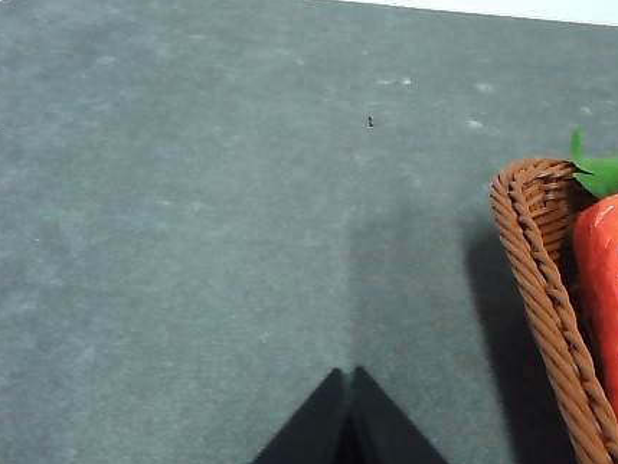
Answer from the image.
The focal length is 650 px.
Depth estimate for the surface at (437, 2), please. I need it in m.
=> around 0.708 meters
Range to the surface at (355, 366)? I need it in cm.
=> around 28.5 centimeters
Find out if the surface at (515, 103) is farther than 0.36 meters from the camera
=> yes
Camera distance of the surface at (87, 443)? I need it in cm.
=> around 25.0 centimeters
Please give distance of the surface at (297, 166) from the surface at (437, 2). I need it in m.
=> around 0.384 meters
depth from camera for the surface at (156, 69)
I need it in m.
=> around 0.530 meters
